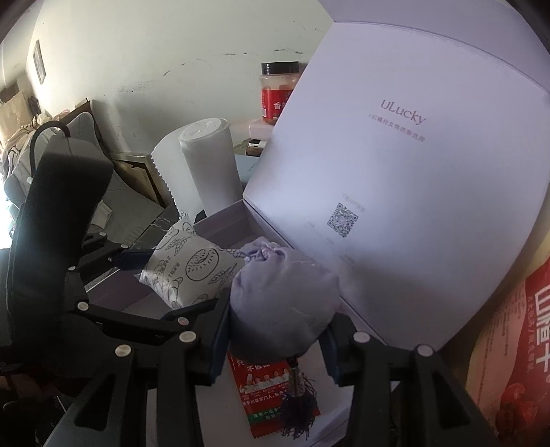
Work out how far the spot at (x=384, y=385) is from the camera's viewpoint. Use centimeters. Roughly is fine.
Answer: ~5 cm.
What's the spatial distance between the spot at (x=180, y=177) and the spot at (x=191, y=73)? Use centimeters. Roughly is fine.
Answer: ~35 cm.
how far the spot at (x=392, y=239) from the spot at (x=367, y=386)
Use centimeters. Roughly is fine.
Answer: ~10 cm.
